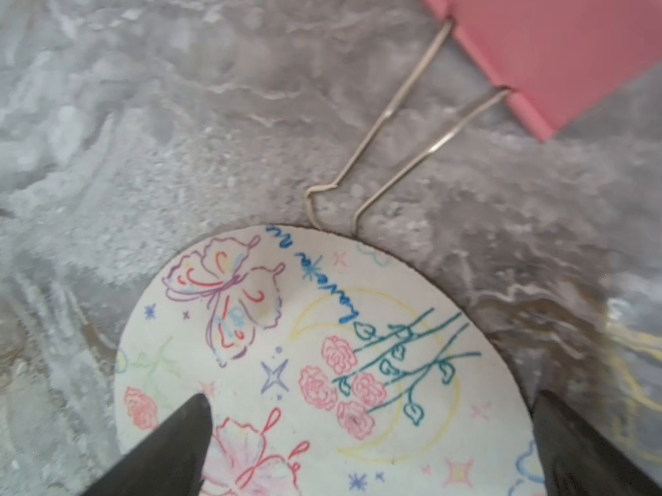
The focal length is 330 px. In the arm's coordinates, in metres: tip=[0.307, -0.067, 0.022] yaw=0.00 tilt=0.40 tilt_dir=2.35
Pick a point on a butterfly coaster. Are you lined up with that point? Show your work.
Butterfly coaster: at (330, 368)
Where the gripper would land: (390, 385)
Offset right in the image ≈ -0.021 m
Offset up in the image ≈ 0.002 m
Image right, in the arm's axes = (cos(yaw), sin(yaw)) = (cos(0.00), sin(0.00)) = (1.000, 0.000)
Image up, in the arm's axes = (-sin(yaw), cos(yaw)) = (0.000, 1.000)
Move = offset right × image right + offset up × image up = -0.021 × (1.000, 0.000) + 0.002 × (0.000, 1.000) = (-0.021, 0.002) m
Goal = tip + move = (0.307, -0.067) + (-0.021, 0.002) = (0.286, -0.065) m
Length of the move = √((-0.021)² + 0.002²) = 0.021 m
Lined up (within 0.02 m)? 0.021 ≥ 0.02, so no
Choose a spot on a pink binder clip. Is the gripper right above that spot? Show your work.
Pink binder clip: at (554, 27)
Where the gripper would land: (390, 385)
Offset right in the image ≈ 0.038 m
Offset up in the image ≈ 0.094 m
Image right, in the arm's axes = (cos(yaw), sin(yaw)) = (cos(0.00), sin(0.00)) = (1.000, 0.000)
Image up, in the arm's axes = (-sin(yaw), cos(yaw)) = (0.000, 1.000)
Move = offset right × image right + offset up × image up = 0.038 × (1.000, 0.000) + 0.094 × (0.000, 1.000) = (0.038, 0.094) m
Goal = tip + move = (0.307, -0.067) + (0.038, 0.094) = (0.345, 0.027) m
Length of the move = √(0.038² + 0.094²) = 0.101 m
Lined up (within 0.02 m)? 0.101 ≥ 0.02, so no
